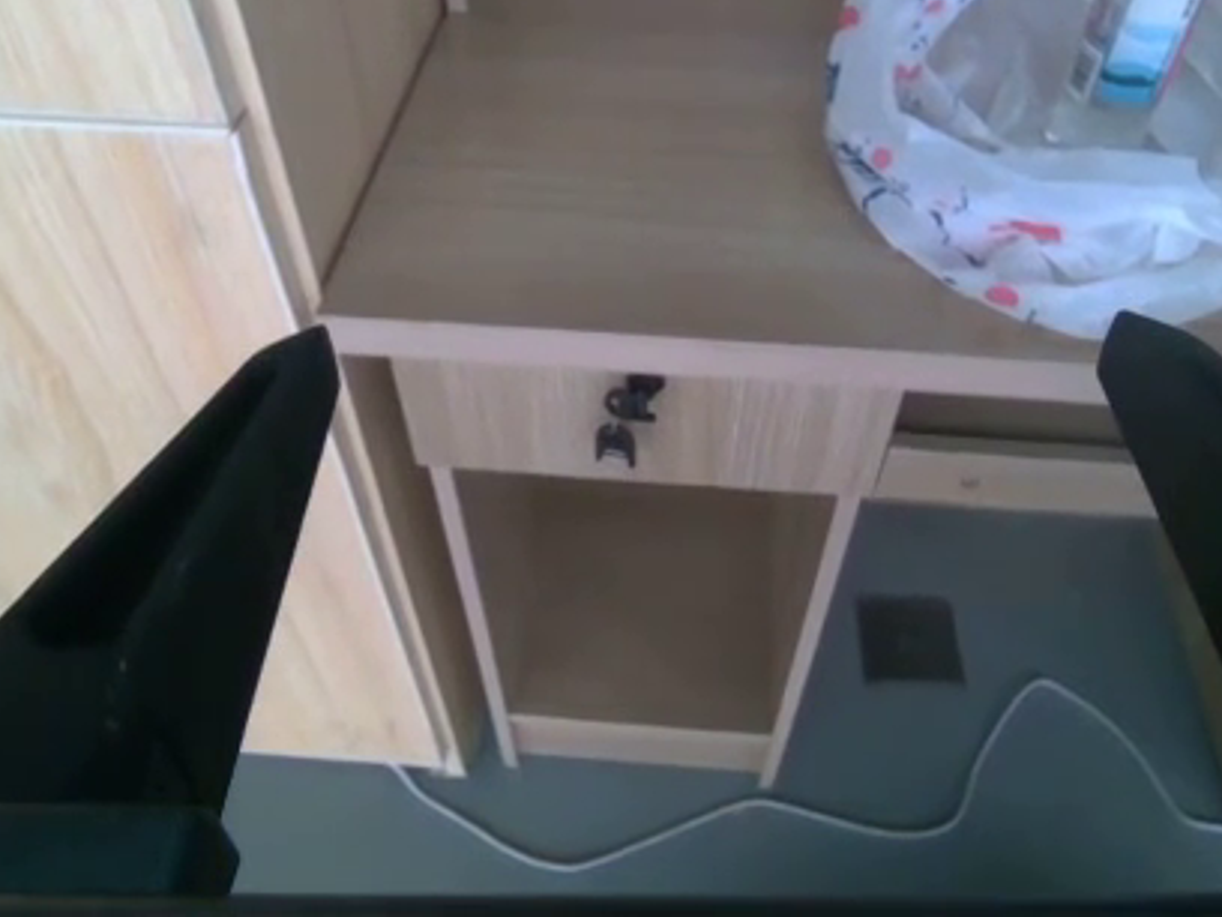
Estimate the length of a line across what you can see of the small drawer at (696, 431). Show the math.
True size: about 28.5 cm
Endpoints: (405, 412), (883, 444)
Size in pixels = sqrt((883 - 405)^2 + (444 - 412)^2) = 479 px
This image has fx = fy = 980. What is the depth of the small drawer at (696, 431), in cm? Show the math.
Distance from the camera = focal length * true size / size in pixels = 980 * 28.5 / 479 = 58.3 cm
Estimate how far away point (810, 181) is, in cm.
59.4
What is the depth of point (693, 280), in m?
0.539
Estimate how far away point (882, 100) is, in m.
0.530
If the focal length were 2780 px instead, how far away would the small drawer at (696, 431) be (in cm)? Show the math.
Distance from the camera = focal length * true size / size in pixels = 2780 * 28.5 / 479 = 165.4 cm
